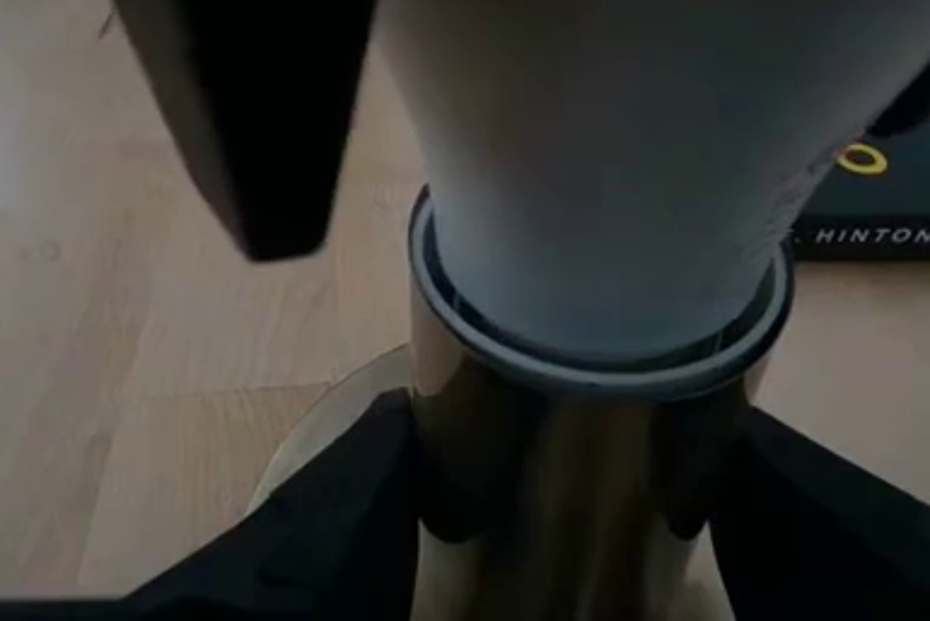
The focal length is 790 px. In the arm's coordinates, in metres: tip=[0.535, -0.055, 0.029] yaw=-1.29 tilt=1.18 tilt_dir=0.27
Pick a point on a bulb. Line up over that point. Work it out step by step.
Bulb: at (595, 122)
Where the gripper would land: (547, 549)
Error right in the picture ≈ -0.004 m
Error up in the picture ≈ -0.023 m (measured parallel to the ground, though from here the point appears above the landing spot)
Picture right, in the arm's axes = (cos(yaw), sin(yaw)) = (cos(-1.29), sin(-1.29)) = (0.277, -0.961)
Picture up, in the arm's axes = (-sin(yaw), cos(yaw)) = (0.961, 0.277)
Move = error right × picture right + error up × picture up = -0.004 × (0.277, -0.961) + (-0.023) × (0.961, 0.277) = (-0.023, -0.003) m
New position = tip + move = (0.535, -0.055) + (-0.023, -0.003) = (0.512, -0.058) m
Length of the move = √((-0.023)² + (-0.003)²) = 0.023 m
Lined up before moving (within 0.02 m)? 0.023 ≥ 0.02, so no
